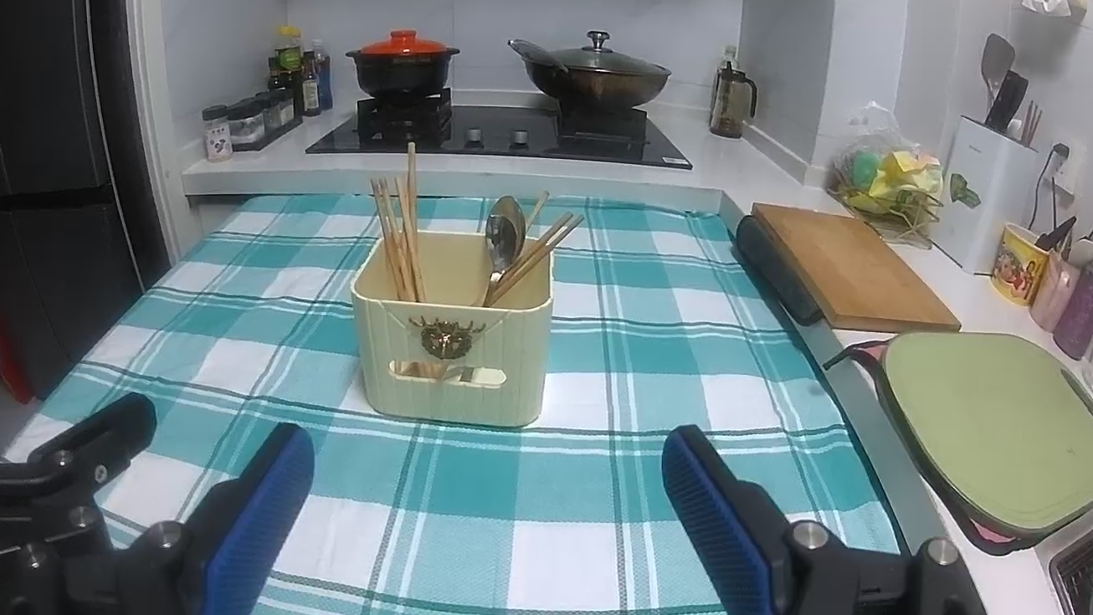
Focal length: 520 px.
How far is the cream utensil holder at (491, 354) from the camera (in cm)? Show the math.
Actual size ≈ 15.3 cm
Edge pixels: (355, 320), (549, 334)
Apparent size = √((549 - 355)² + (334 - 320)²) = 195 px
Distance from the camera = focal length · actual size / apparent size = 520 · 15.3 / 195 = 40.8 cm
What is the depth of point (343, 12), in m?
1.238
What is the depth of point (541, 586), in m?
0.307
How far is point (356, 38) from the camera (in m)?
1.277
